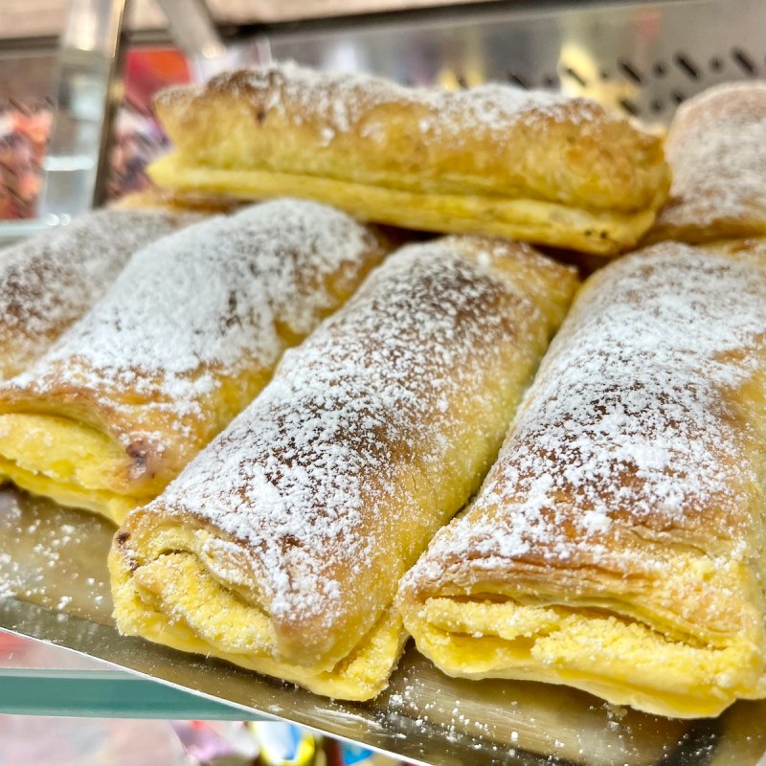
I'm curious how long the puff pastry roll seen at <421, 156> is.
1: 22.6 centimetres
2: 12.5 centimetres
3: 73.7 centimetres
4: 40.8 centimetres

2: 12.5 centimetres

